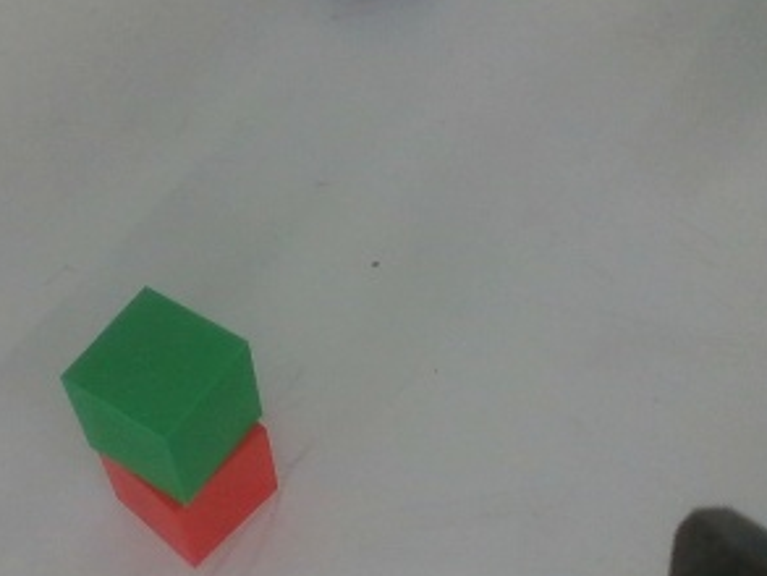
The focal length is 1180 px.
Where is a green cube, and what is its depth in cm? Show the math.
Pixel: (158, 383)
Edge pixels: (100, 337), (231, 446)
Size in pixels = sqrt((231 - 100)^2 + (446 - 337)^2) = 170 px
Real size: about 6.4 cm
Depth = focal length * real size / size in pixels = 1180 * 6.4 / 170 = 44.4 cm
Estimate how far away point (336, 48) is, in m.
0.723
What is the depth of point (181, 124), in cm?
70.4
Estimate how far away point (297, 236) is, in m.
0.631
